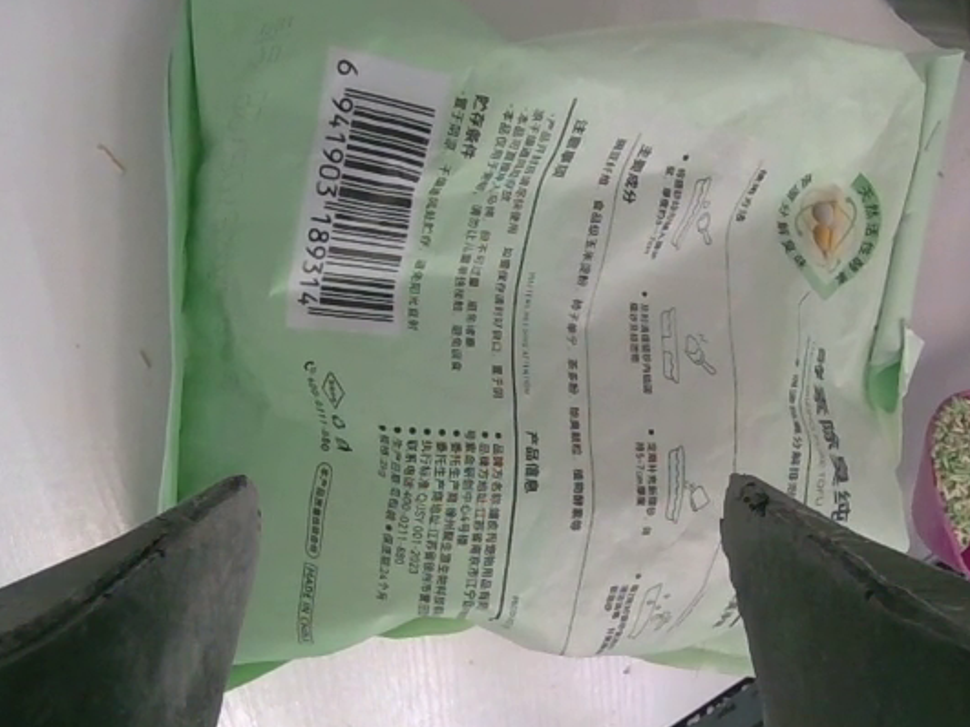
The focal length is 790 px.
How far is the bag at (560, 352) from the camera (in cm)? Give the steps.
Real span ≈ 17.9 cm
Opposite edges: (556, 651), (565, 38)
Span in the image = √((565 - 556)² + (651 - 38)²) = 613 px
Distance from the camera = focal length · real span / span in the image = 790 · 17.9 / 613 = 23.1 cm
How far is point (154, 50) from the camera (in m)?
0.22
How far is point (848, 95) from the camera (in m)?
0.26
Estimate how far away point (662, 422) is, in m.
0.25
